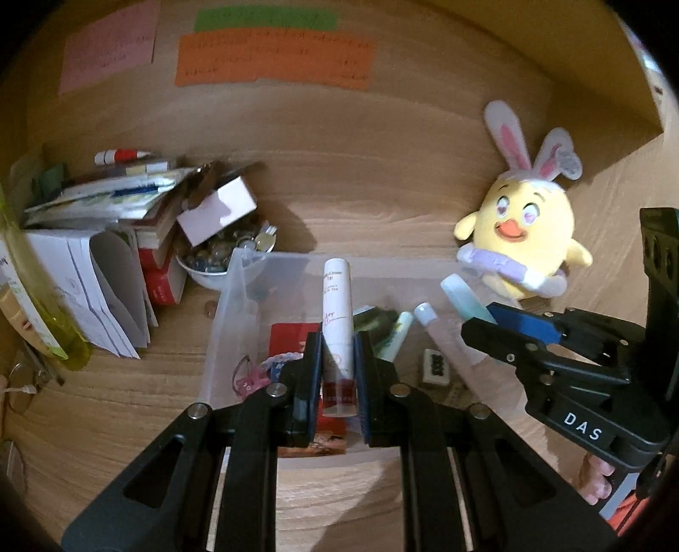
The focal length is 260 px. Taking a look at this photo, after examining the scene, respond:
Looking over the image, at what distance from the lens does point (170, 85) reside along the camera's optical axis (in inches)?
6.76

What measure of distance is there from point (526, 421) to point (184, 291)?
1.287 ft

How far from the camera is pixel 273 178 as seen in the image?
27.7cm

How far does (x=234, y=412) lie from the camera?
71 millimetres

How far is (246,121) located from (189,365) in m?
0.245

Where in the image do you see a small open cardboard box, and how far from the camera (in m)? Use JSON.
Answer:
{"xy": [216, 212], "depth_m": 0.210}

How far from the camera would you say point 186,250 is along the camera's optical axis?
0.220 meters

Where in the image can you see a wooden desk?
[127,404]

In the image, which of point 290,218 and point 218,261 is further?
point 290,218

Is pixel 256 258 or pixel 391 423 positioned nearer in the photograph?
pixel 391 423

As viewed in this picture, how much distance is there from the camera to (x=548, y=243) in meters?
0.243

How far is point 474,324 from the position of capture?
0.138 meters

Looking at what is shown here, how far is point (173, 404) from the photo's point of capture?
0.162 m

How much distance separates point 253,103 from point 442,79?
0.726ft

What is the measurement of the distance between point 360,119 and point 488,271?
219 mm

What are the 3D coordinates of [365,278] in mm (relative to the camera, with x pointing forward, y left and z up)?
(235, -24, -4)

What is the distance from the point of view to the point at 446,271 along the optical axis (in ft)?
0.803

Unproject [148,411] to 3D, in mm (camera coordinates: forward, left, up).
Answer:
(150, 157, -113)

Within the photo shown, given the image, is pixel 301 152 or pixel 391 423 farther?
pixel 301 152

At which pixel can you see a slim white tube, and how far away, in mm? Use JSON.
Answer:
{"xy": [337, 314], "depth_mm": 125}
